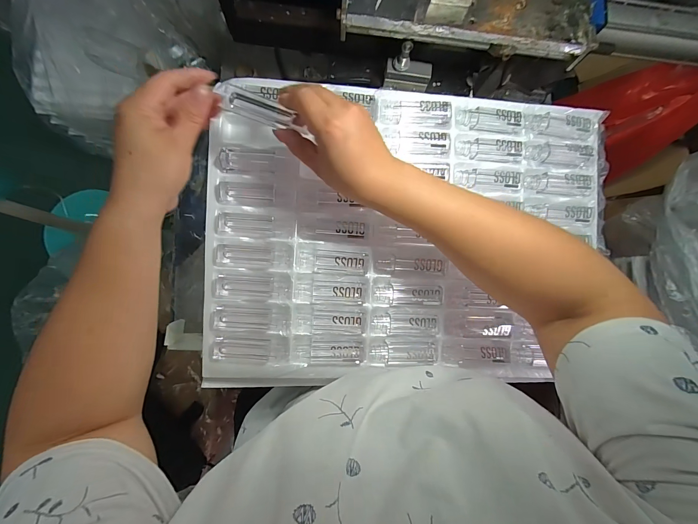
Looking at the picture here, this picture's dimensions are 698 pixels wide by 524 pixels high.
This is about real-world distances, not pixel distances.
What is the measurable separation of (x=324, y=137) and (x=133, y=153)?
0.141 m

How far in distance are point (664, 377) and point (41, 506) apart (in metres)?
0.386

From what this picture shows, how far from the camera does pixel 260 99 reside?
262mm

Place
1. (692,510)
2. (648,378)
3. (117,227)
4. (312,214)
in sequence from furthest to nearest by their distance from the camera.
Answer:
(312,214), (117,227), (648,378), (692,510)

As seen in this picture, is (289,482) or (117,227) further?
(117,227)

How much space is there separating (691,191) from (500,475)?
0.584 metres

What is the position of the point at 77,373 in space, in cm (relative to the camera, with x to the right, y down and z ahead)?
(-20.9, 8.5, 23.2)

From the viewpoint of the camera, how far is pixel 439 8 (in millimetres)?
305

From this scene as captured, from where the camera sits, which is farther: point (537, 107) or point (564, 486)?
point (537, 107)

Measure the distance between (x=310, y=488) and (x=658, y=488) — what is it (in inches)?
7.43

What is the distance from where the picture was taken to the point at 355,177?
0.812 ft

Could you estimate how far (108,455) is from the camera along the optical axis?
0.216 metres

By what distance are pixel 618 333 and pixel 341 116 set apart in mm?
253

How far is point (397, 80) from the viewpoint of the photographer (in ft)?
1.235

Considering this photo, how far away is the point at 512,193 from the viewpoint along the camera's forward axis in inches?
14.18

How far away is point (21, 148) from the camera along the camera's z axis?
728 mm

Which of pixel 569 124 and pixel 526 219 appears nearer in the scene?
pixel 526 219

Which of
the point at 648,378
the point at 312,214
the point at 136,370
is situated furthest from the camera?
the point at 312,214

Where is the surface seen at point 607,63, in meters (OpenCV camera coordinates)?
(0.627, -0.480, 0.731)

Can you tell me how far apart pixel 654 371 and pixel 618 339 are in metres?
0.025

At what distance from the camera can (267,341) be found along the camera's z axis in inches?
13.42

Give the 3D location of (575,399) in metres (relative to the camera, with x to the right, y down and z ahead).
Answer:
(0.167, 0.101, 0.222)

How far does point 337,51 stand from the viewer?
1.468 feet
